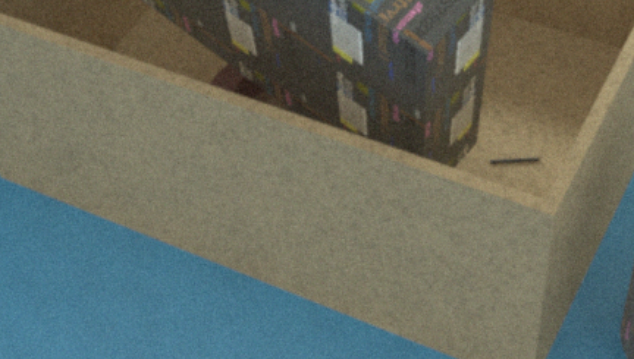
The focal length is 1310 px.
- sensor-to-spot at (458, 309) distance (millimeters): 772
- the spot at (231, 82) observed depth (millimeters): 935
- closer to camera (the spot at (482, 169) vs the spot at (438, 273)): spot at (438, 273)
